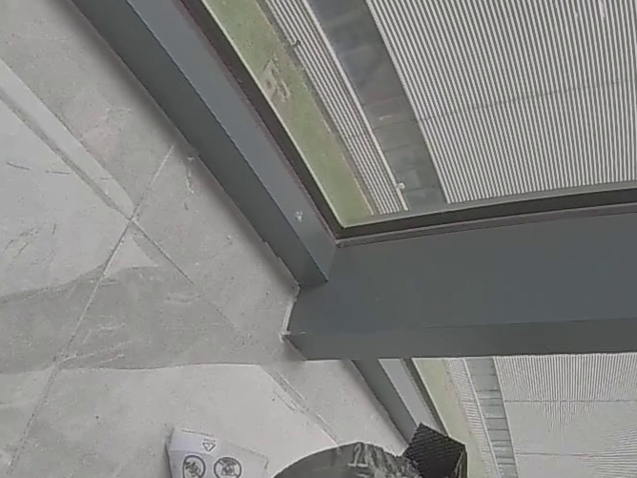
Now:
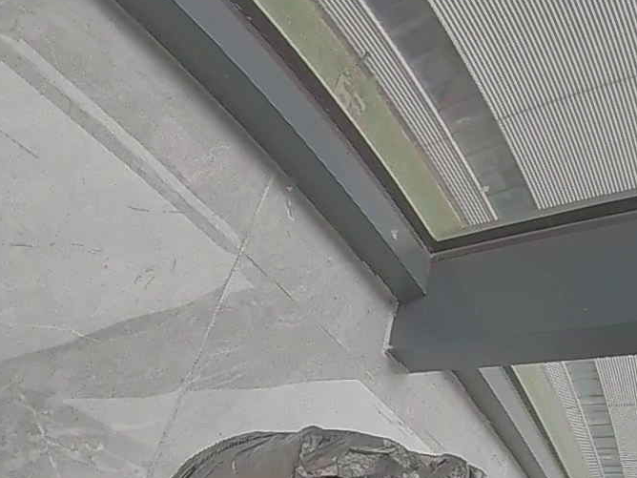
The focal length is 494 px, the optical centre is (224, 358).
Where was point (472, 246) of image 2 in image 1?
[380, 235]
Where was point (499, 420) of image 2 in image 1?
[396, 410]
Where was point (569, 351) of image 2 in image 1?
[471, 348]
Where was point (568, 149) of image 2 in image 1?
[483, 154]
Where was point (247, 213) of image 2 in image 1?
[142, 180]
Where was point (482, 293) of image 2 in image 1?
[385, 283]
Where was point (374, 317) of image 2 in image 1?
[272, 300]
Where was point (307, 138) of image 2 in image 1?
[214, 107]
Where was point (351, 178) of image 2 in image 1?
[258, 154]
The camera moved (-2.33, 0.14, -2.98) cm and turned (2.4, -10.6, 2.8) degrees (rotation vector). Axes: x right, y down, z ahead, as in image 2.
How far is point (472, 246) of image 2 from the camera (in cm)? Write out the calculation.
In image 1: (380, 235)
Lens distortion: too large to triangulate
Depth by eye ~ 60.8 cm
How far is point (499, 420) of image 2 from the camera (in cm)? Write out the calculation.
In image 1: (396, 410)
Lens distortion: too large to triangulate
Depth by eye ~ 84.9 cm
